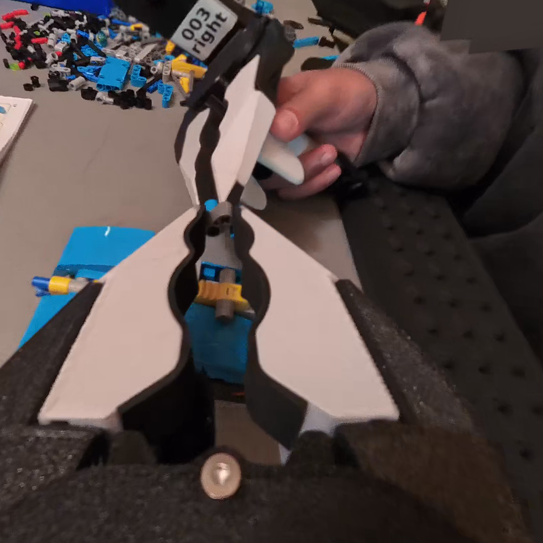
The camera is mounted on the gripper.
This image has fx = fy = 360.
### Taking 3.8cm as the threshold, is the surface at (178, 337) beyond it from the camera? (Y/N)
Y

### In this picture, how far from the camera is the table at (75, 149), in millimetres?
I'd say 262mm.

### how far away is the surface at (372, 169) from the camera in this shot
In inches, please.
I'd say 13.1in.

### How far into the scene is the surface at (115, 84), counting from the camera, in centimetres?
It's about 31.4cm away.

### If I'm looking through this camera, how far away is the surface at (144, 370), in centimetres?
Depth: 7.0cm.

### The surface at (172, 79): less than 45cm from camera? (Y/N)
Y

